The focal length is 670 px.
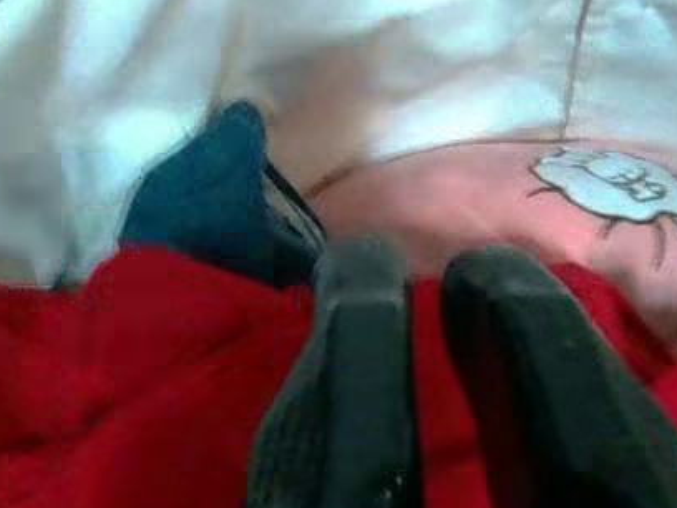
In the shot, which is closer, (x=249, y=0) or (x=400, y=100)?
(x=249, y=0)

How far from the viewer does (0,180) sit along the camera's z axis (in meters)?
0.214

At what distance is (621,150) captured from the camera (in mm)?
330

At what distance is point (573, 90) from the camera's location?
311 millimetres

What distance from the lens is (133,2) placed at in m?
0.213

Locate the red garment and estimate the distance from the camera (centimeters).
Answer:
[50,450], 18.8 centimeters

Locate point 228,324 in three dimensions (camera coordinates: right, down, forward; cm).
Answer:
(-3.1, 2.0, 19.4)

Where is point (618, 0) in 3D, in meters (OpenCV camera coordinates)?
(0.111, -0.101, 0.255)

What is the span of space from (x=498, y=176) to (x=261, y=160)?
0.414 ft

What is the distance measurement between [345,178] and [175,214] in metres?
0.117

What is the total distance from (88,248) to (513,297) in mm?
214

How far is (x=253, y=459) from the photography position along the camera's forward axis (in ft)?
0.212

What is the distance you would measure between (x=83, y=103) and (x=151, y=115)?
0.088 feet

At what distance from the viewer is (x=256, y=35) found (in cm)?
24.8

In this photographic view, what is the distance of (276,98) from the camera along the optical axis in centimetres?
27.5

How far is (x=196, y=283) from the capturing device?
20.3 centimetres

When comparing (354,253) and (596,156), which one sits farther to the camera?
(596,156)

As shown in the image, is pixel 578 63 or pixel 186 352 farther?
pixel 578 63
